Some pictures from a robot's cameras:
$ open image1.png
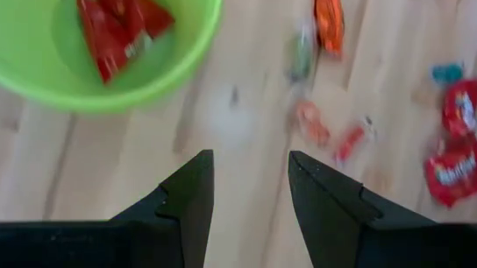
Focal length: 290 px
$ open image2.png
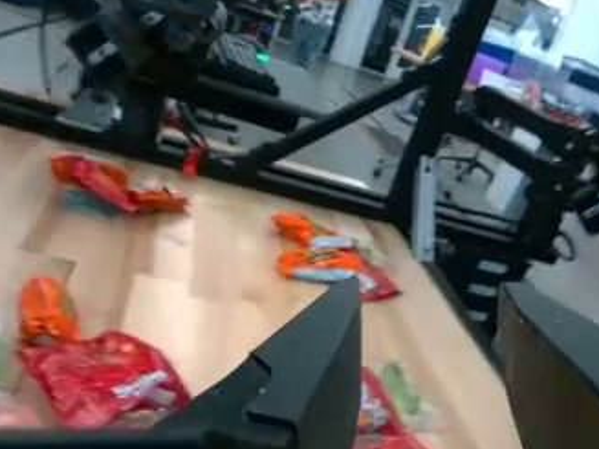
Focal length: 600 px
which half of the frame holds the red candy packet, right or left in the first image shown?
Right.
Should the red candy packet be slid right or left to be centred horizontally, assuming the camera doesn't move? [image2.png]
Right.
